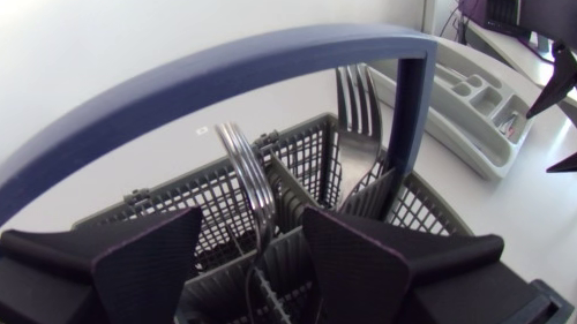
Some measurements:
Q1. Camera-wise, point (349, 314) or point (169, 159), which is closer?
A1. point (349, 314)

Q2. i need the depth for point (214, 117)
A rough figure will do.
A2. approximately 41 centimeters

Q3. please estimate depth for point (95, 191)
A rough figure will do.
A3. approximately 31 centimeters

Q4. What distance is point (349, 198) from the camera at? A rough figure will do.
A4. approximately 16 centimeters

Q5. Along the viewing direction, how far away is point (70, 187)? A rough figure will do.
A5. approximately 31 centimeters

